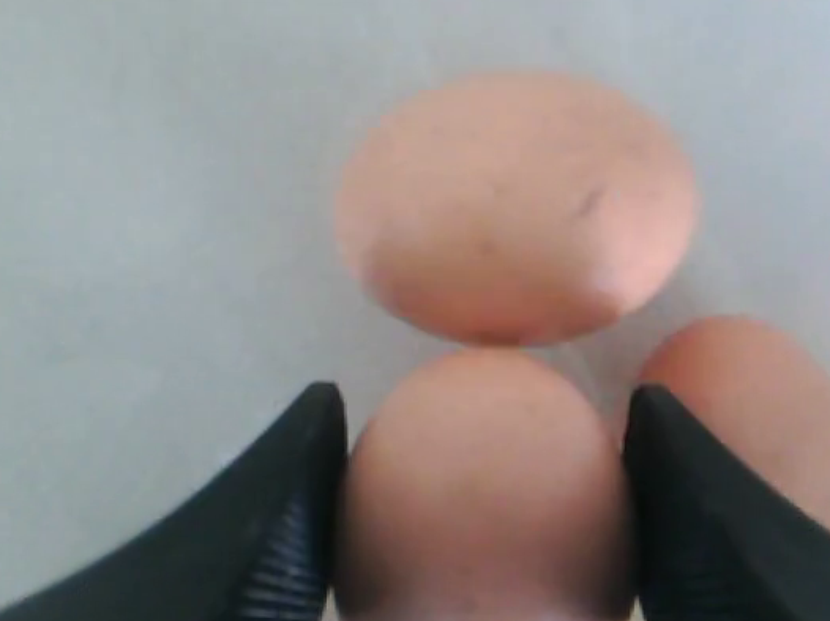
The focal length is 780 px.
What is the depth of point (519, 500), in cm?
8.9
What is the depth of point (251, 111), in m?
0.14
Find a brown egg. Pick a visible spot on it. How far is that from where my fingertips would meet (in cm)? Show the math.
Where the fingertips would meet: at (488, 439), depth ≈ 12.0 cm
Brown egg: at (488, 525), depth ≈ 8.7 cm
Forward = object depth − fingertip depth = 8.7 − 12.0 = -3.3 cm
Right of the fingertips ≈ 0.0 cm
Down from the fingertips ≈ 0.1 cm
Straight-line distance = √(forward² + right² + down²) = √((-3.3)² + 0.0² + 0.1²) = 3.3 cm
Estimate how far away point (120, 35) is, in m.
0.13
